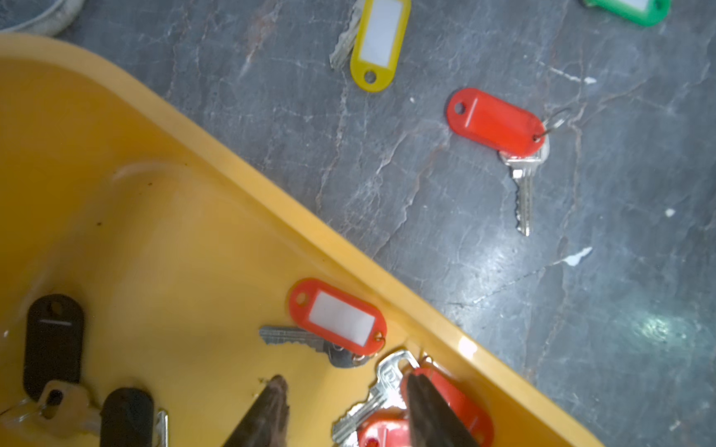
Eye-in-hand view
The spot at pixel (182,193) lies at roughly 13 cm from the camera.
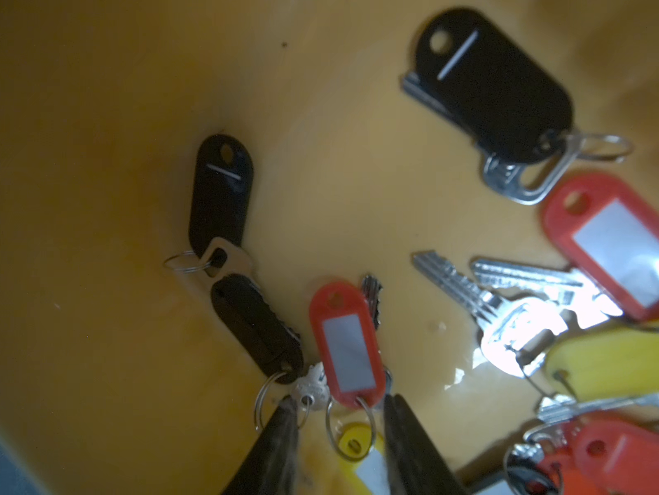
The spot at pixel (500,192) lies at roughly 8 cm from the camera.
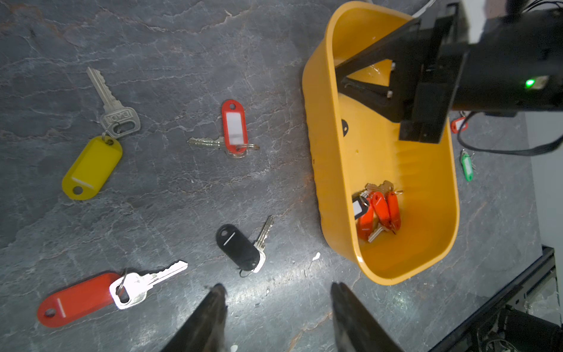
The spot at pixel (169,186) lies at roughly 17 cm from the camera.
